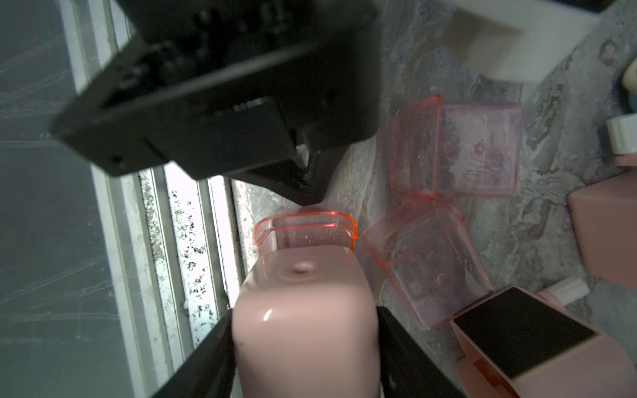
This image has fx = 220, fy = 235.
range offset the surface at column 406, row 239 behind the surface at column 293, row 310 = 4.4 centimetres
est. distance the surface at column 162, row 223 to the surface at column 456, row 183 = 18.6 centimetres
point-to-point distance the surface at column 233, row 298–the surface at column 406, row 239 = 12.0 centimetres
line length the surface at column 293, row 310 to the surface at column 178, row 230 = 11.1 centimetres
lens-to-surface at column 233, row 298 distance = 15.5 centimetres
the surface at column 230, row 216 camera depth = 15.2 centimetres
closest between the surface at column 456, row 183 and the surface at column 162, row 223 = the surface at column 456, row 183
